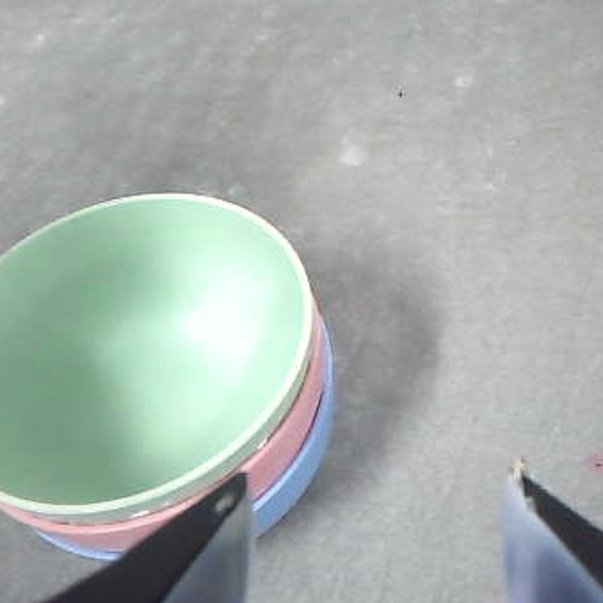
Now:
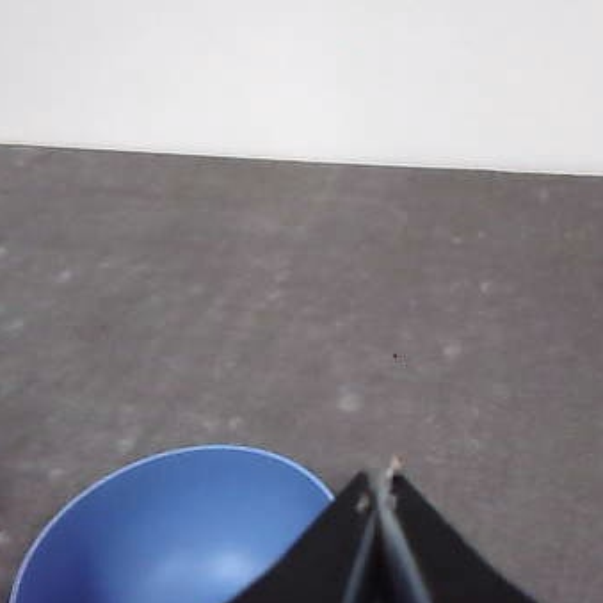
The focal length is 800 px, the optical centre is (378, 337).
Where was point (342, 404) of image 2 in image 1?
[345, 158]
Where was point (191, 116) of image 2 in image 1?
out of view
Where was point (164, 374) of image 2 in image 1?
[156, 142]
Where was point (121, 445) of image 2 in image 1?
hidden
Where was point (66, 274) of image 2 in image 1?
[40, 37]
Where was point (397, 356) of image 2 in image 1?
[403, 94]
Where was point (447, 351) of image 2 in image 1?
[458, 82]
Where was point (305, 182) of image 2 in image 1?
out of view
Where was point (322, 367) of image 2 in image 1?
[322, 116]
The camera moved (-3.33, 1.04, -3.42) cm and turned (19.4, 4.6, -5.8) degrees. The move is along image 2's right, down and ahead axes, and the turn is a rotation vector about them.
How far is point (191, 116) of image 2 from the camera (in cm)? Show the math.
Match in image 1: out of view, so can't triangulate
Estimated depth ≈ 81.9 cm
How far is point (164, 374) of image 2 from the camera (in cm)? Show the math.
Match in image 1: (156, 142)
Lens distortion: small
With the camera's turn undone = (156, 142) rotated by (-19.4, -4.6, 5.8) degrees = (99, 391)
Parallax in x = 99 - 164 = -65 px
Pixels from centre = 99 - 378 = -279 px
Depth = (focal length * move right - pixels from centre * move ahead) / parallax = (800 * (-3.33) - (-279) * (-3.42)) / (-65) = (-2664 - 954.18) / (-65) = -3618.18 / (-65) = 55.7 cm
